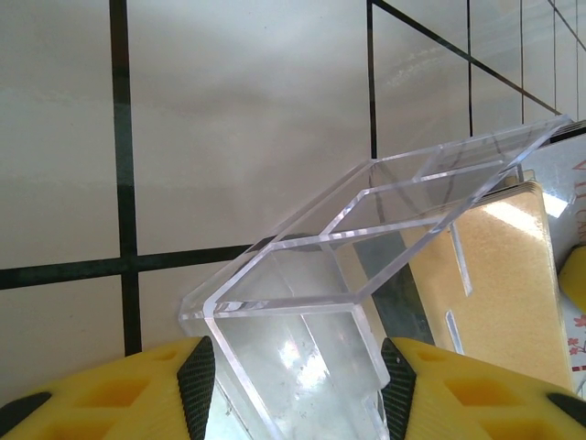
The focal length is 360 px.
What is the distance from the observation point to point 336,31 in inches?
5.34

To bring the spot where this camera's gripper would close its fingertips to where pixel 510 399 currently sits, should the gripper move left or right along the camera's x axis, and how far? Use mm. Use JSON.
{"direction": "right", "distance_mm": 37}

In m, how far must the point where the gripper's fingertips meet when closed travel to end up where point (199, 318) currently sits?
0.028

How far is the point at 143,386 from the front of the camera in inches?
2.77

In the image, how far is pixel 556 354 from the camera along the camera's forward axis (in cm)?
10.9

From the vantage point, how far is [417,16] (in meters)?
0.175

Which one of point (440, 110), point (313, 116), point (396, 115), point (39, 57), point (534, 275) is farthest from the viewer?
point (440, 110)

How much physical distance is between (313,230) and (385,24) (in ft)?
0.336

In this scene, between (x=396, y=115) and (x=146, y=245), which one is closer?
(x=146, y=245)

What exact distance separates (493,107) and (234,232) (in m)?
0.219

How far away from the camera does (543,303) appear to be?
0.103 metres

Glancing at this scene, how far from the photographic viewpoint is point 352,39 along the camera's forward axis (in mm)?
142

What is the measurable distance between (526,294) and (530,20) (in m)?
0.298

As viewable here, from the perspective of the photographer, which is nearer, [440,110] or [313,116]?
[313,116]

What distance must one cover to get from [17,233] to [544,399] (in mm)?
102

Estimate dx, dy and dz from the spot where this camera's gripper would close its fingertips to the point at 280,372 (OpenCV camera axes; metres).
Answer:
(-0.005, 0.012, 0.018)

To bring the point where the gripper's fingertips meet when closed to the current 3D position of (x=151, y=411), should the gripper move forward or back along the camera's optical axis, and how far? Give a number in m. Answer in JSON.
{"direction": "back", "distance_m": 0.034}

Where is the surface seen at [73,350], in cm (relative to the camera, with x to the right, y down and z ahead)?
(-4.8, 2.8, 7.9)

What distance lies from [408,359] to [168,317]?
0.059 metres

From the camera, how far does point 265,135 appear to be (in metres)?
0.114

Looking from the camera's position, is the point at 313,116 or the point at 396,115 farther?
the point at 396,115

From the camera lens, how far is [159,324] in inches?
3.59

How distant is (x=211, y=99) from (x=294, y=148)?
3.2 centimetres

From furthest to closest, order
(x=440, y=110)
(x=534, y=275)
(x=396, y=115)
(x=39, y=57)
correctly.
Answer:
(x=440, y=110), (x=396, y=115), (x=534, y=275), (x=39, y=57)

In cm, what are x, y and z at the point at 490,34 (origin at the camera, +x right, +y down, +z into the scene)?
(13.2, -12.4, 23.8)

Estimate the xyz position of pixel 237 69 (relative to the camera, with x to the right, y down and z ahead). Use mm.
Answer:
(-16, -45, 107)

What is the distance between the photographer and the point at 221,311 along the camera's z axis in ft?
0.304
